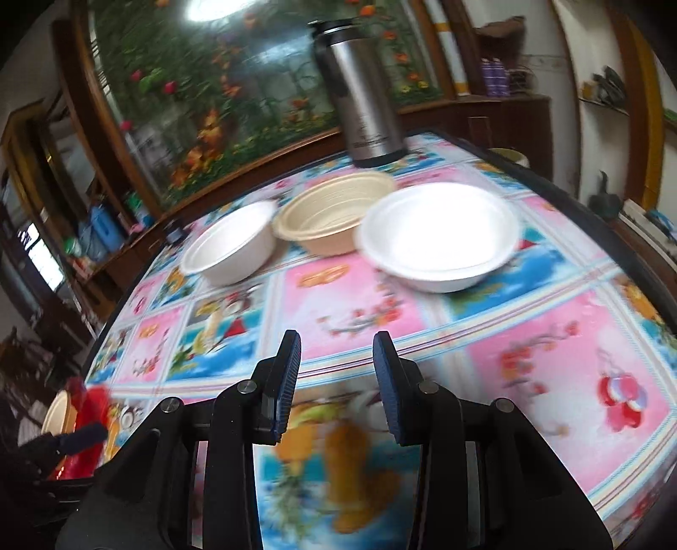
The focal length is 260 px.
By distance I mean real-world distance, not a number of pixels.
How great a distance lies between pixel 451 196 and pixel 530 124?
1.35 m

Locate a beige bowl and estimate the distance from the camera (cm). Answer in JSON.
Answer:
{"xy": [334, 213], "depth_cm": 34.8}

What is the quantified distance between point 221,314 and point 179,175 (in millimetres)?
1350

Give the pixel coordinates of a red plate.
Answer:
(86, 406)

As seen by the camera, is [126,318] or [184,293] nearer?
[184,293]

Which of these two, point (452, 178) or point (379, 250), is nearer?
point (379, 250)

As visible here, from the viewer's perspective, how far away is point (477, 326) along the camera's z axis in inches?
6.23

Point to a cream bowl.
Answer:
(59, 413)

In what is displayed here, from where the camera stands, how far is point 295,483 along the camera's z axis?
11.8cm

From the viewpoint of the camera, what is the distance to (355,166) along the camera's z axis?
0.49 metres

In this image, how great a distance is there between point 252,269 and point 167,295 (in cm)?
20.5

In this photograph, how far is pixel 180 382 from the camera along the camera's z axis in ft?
0.71

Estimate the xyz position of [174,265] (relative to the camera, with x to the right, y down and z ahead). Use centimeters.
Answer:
(-33.9, -2.3, 47.4)

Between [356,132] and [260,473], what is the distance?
0.50m

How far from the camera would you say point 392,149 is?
438 millimetres

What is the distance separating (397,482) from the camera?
103 mm

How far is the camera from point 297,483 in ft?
0.39

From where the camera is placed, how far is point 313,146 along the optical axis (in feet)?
3.75

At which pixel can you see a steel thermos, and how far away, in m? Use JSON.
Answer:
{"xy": [363, 93], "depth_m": 0.373}

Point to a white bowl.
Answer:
(230, 248)

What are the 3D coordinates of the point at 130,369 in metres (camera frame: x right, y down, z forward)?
(-0.284, 0.129, 0.261)

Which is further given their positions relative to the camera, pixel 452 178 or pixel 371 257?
pixel 452 178
